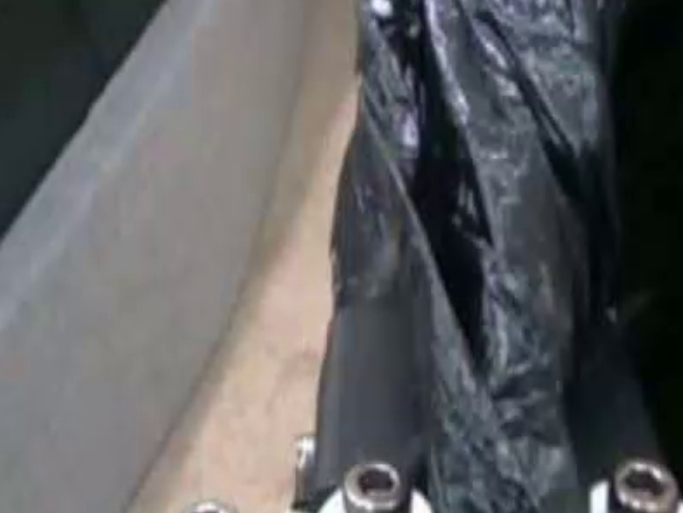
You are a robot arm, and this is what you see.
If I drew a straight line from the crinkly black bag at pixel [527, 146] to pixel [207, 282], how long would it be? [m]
0.595
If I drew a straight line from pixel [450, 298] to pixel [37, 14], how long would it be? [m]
0.510
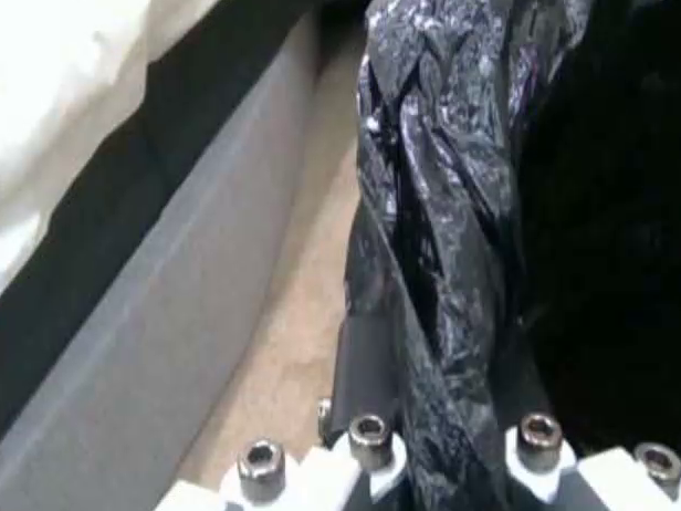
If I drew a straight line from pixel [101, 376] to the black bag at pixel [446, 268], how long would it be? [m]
0.479
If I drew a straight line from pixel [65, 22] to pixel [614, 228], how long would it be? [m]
0.429
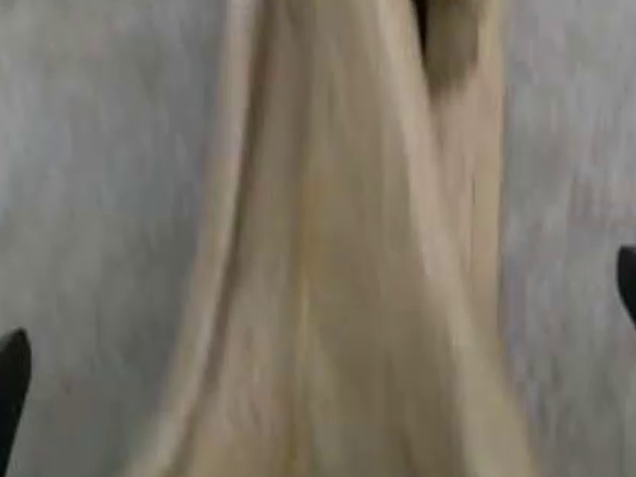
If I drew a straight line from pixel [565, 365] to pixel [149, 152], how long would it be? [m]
0.088
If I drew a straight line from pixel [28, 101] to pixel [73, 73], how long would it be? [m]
0.010
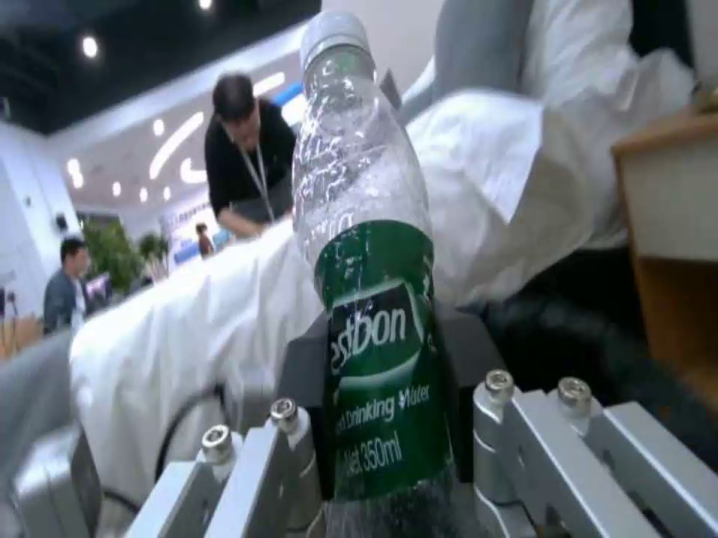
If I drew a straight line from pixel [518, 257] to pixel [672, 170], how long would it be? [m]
0.239
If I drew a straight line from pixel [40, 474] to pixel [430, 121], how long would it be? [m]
0.723
